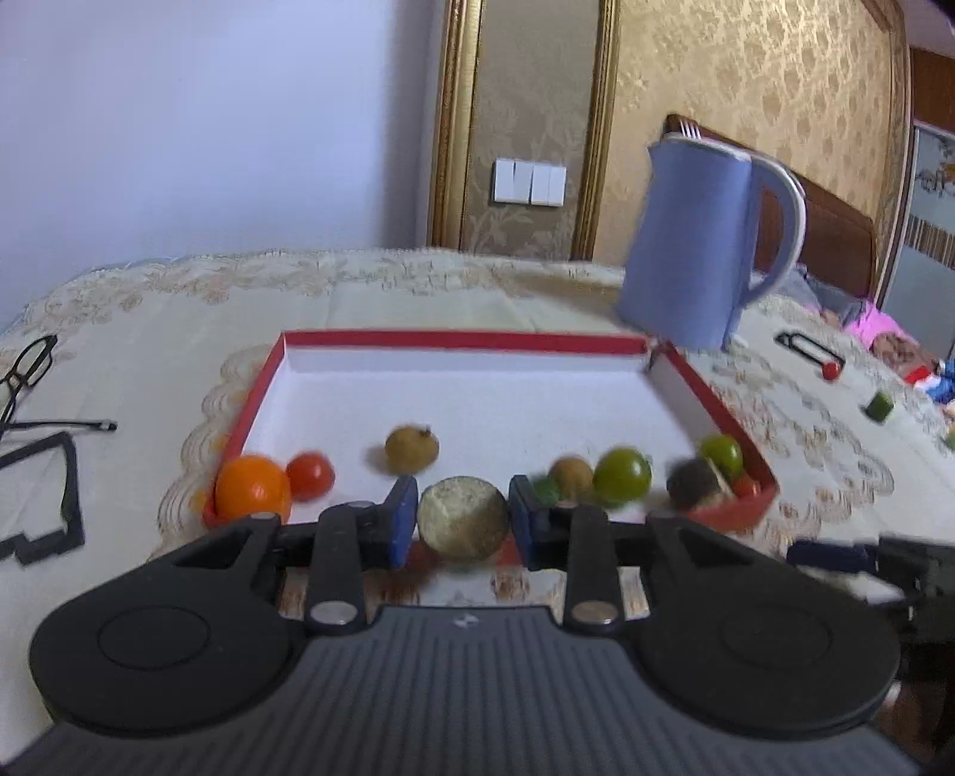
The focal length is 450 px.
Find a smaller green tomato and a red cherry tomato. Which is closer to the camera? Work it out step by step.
Smaller green tomato: pixel (721, 448), depth ≈ 24.5 cm
Red cherry tomato: pixel (310, 473), depth ≈ 21.4 cm
Comparison: 21.4 < 24.5
Closer to the camera: red cherry tomato
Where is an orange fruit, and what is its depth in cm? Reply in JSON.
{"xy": [250, 483], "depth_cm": 17.6}
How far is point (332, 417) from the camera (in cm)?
28.4
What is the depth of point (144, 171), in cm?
64.5
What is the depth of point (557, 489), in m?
0.232
